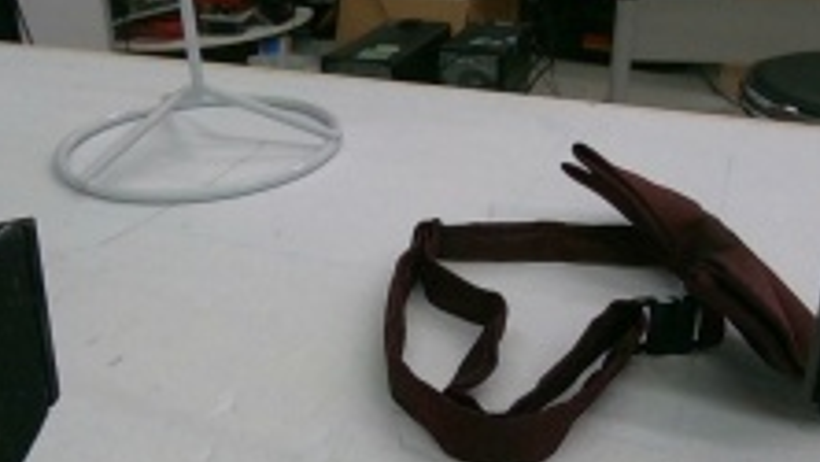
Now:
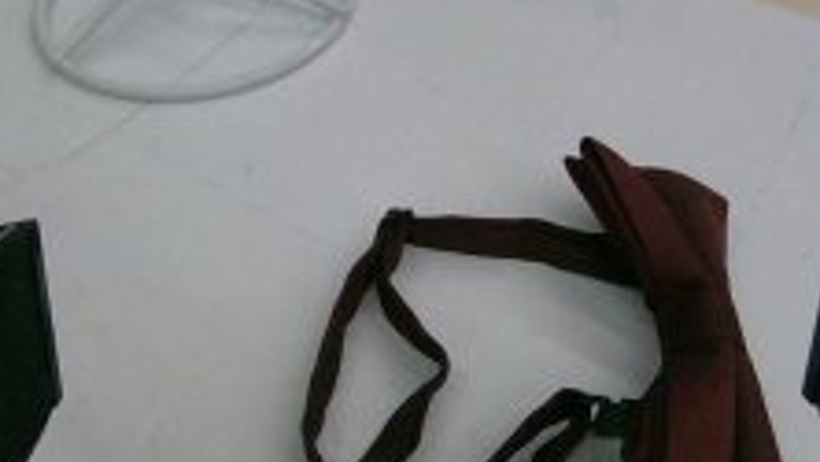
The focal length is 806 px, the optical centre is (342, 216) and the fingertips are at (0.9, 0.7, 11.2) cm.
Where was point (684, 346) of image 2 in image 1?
[705, 251]
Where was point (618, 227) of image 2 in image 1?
[623, 194]
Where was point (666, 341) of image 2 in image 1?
[688, 270]
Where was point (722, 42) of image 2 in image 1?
[652, 134]
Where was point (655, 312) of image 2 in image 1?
[672, 264]
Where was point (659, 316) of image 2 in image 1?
[675, 259]
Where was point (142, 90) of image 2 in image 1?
[167, 195]
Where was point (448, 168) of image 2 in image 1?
[458, 214]
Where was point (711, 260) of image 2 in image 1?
[703, 214]
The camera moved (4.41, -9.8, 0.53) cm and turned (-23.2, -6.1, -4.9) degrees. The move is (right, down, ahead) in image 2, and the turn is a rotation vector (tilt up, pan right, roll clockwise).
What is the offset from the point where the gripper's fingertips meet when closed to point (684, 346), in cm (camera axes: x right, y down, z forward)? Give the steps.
In image 1: (705, 251)
Lens distortion: small
Without the rotation = (705, 251) rotated by (23.2, 6.1, 4.9) degrees = (851, -56)
Parallax in y = -56 − 346 = -402 px
Pixels from centre = -56 − 216 = -272 px
Depth = (focal length × move down − pixels from centre × move ahead) / parallax = (806 × (-9.8) − (-272) × 0.53) / (-402) = (-7898.8 − (-144.16)) / (-402) = -7754.64 / (-402) = 19.3 cm
Right of the camera = (x − centre x) × depth / focal length = (684 − 342) × 19.3 / 806 = 8.2 cm
Down from the camera = (y − centre y) × depth / focal length = (346 − 216) × 19.3 / 806 = 3.1 cm
From the fingertips = (right, down, depth) − fingertips = (8.2, 3.1, 19.3) − (0.9, 0.7, 11.2) = (7.3, 2.4, 8.1) cm
Is that point where the fingertips would close? no
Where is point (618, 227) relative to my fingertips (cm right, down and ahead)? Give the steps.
In image 1: (623, 194)
Lens distortion: small
Without the rotation = (623, 194) rotated by (23.2, 6.1, 4.9) degrees = (774, -132)
Parallax in y = -132 − 227 = -359 px
Pixels from centre = -132 − 216 = -348 px
Depth = (focal length × move down − pixels from centre × move ahead) / parallax = (806 × (-9.8) − (-348) × 0.53) / (-359) = (-7898.8 − (-184.44)) / (-359) = -7714.36 / (-359) = 21.5 cm
Right of the camera = (x − centre x) × depth / focal length = (618 − 342) × 21.5 / 806 = 7.4 cm
Down from the camera = (y − centre y) × depth / focal length = (227 − 216) × 21.5 / 806 = 0.3 cm
From the fingertips = (right, down, depth) − fingertips = (7.4, 0.3, 21.5) − (0.9, 0.7, 11.2) = (6.5, -0.4, 10.3) cm
Is that point where the fingertips would close? no
